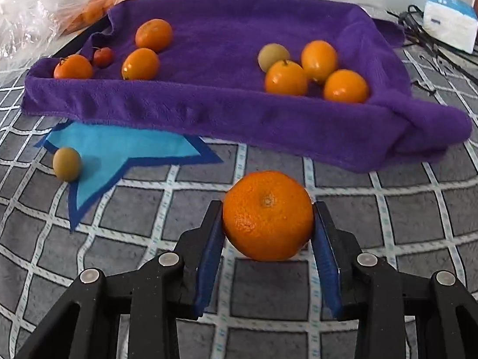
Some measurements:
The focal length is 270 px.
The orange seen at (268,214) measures 3.7 centimeters across.
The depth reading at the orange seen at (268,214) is 10.0 centimeters.
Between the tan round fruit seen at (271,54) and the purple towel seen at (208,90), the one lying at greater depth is the tan round fruit.
